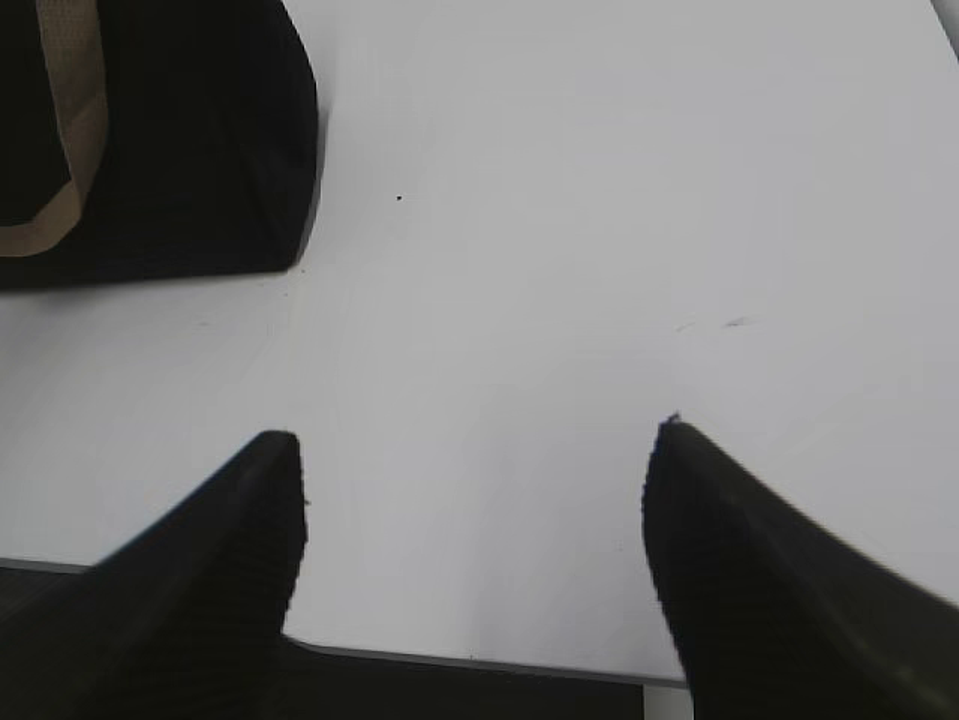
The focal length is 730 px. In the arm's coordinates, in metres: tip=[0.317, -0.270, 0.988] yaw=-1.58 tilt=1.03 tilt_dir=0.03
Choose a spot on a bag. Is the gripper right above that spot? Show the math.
Bag: pixel (182, 135)
Where the gripper would land: (500, 700)
Error right in the image ≈ -0.153 m
Error up in the image ≈ 0.253 m
Image right, in the arm's axes = (cos(yaw), sin(yaw)) = (cos(-1.58), sin(-1.58)) = (-0.009, -1.000)
Image up, in the arm's axes = (-sin(yaw), cos(yaw)) = (1.000, -0.009)
Move = error right × image right + error up × image up = -0.153 × (-0.009, -1.000) + 0.253 × (1.000, -0.009) = (0.254, 0.151) m
Goal = tip + move = (0.317, -0.270) + (0.254, 0.151) = (0.571, -0.119) m
Length of the move = √(0.254² + 0.151²) = 0.295 m
Lined up (within 0.02 m)? 0.295 ≥ 0.02, so no
